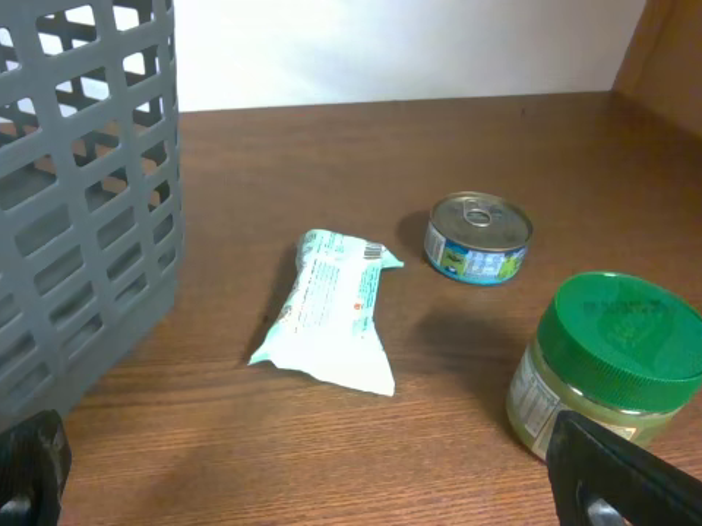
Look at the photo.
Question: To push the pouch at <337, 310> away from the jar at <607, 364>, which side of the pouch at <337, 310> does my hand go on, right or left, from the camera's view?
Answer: right

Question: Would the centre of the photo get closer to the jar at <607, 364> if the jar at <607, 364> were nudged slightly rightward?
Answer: no

